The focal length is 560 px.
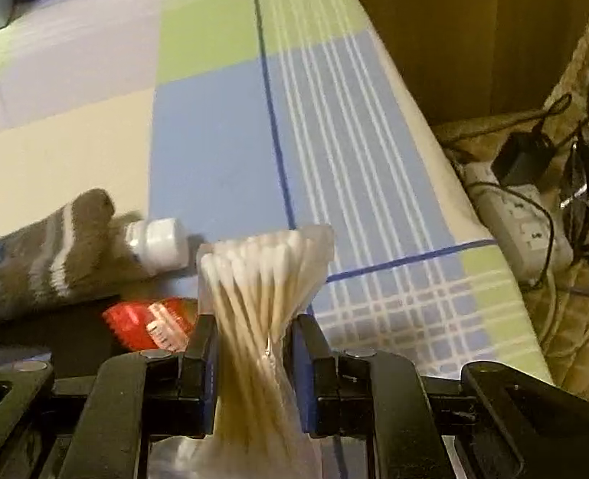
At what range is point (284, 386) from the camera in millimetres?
127

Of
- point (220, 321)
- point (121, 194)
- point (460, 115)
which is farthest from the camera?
point (460, 115)

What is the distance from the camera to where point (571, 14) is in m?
0.73

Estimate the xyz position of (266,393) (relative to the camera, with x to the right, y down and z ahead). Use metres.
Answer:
(-0.006, 0.035, 0.128)

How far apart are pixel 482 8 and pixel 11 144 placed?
61.4cm

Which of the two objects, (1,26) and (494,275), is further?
(1,26)

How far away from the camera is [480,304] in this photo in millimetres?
247

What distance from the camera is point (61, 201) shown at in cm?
32.2

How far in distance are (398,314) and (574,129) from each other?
492mm

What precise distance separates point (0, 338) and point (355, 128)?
214 mm

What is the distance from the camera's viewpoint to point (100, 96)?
37.2 centimetres

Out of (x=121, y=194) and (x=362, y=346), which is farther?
(x=121, y=194)

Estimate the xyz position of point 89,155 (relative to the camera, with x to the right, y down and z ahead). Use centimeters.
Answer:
(-12.8, -5.1, 34.0)

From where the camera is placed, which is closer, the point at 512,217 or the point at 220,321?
the point at 220,321

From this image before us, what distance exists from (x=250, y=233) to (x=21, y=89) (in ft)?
0.80

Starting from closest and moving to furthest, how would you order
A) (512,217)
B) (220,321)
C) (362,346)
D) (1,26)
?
(220,321)
(362,346)
(1,26)
(512,217)

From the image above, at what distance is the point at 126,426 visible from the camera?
0.07 m

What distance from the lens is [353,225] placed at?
281 millimetres

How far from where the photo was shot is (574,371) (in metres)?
0.52

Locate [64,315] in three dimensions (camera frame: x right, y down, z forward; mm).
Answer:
(-94, 33, 224)

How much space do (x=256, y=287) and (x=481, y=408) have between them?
72 millimetres

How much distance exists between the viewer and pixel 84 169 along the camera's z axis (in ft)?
1.09

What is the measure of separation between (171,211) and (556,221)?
455mm
